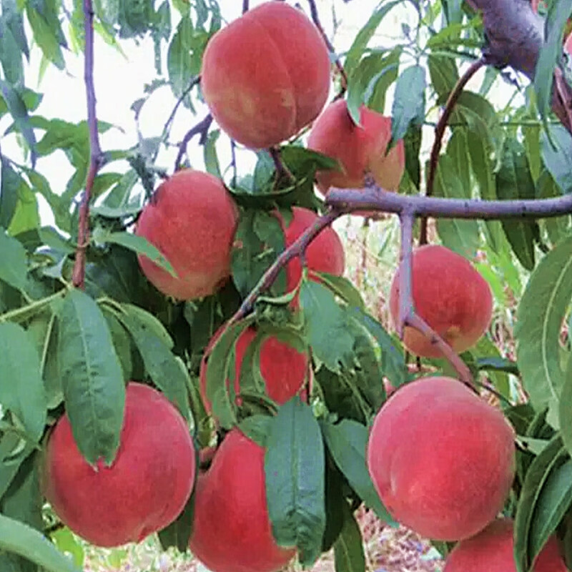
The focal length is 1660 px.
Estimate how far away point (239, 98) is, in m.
1.03
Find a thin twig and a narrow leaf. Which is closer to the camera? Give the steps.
Thin twig: pixel (442, 132), depth: about 105.3 cm
Narrow leaf: pixel (91, 377), depth: about 80.7 cm
Depths: 80.7 < 105.3
Closer: narrow leaf
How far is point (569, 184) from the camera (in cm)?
101.2
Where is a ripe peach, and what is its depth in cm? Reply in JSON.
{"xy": [441, 458], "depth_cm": 80.0}
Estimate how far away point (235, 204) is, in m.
1.03
